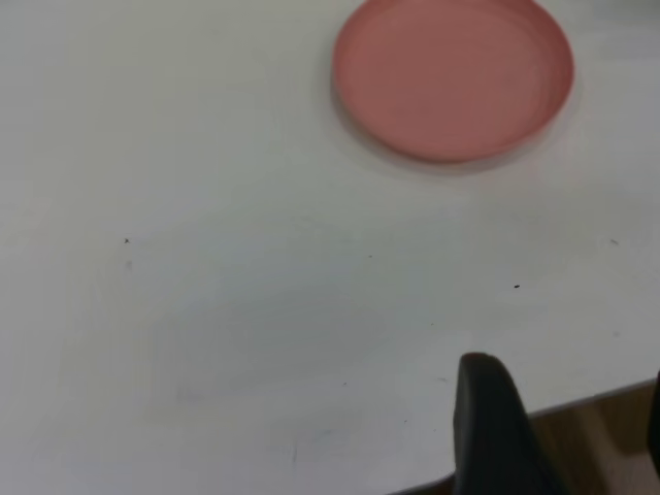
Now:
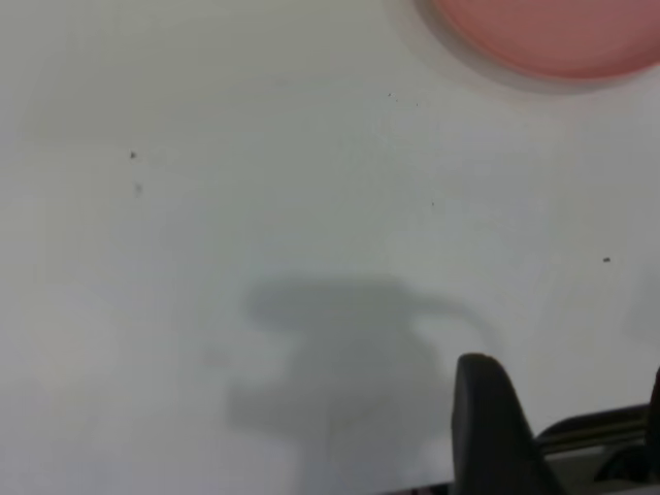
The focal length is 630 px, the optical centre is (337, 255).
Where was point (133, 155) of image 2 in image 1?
[126, 241]
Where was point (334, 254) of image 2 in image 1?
[291, 299]
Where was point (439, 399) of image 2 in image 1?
[392, 413]
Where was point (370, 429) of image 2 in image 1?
[332, 447]
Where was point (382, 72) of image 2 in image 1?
[321, 168]
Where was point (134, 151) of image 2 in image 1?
[127, 238]
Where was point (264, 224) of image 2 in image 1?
[231, 281]
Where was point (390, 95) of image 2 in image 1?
[328, 182]
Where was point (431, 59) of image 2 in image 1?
[357, 156]
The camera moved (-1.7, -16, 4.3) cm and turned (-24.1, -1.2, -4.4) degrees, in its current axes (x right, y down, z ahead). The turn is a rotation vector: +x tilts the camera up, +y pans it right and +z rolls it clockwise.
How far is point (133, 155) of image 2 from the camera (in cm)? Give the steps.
In image 1: (126, 241)
Lens distortion: small
Without the rotation = (126, 241) rotated by (24.1, 1.2, 4.4) degrees = (131, -61)
Shift in y = -61 − 155 = -216 px
Pixels from centre = -61 − 255 = -316 px
Depth = (focal length × move down − pixels from centre × move ahead) ÷ shift = (630 × (-16) − (-316) × 4.3) ÷ (-216) = (-10080 − (-1358.8)) ÷ (-216) = -8721.2 ÷ (-216) = 40.4 cm
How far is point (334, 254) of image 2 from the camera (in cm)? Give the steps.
In image 1: (291, 299)
Lens distortion: small
Without the rotation = (291, 299) rotated by (24.1, 1.2, 4.4) degrees = (309, 21)
Shift in y = 21 − 254 = -233 px
Pixels from centre = 21 − 255 = -234 px
Depth = (focal length × move down − pixels from centre × move ahead) ÷ shift = (630 × (-16) − (-234) × 4.3) ÷ (-233) = (-10080 − (-1006.2)) ÷ (-233) = -9073.8 ÷ (-233) = 38.9 cm
